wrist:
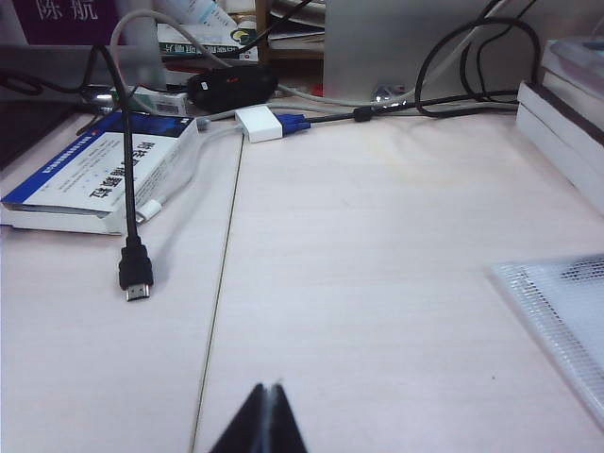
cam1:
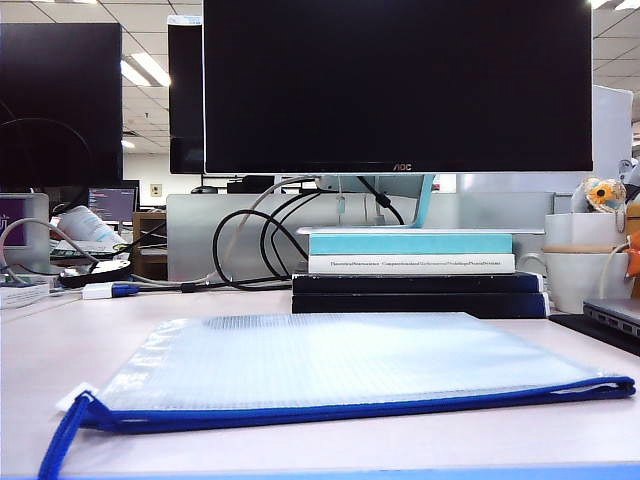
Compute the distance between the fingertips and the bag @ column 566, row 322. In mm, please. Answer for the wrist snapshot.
The bag @ column 566, row 322 is located 242 mm from the end effector's fingertips.
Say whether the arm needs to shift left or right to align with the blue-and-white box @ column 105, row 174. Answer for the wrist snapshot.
Relative to the gripper, the blue-and-white box @ column 105, row 174 is on the left.
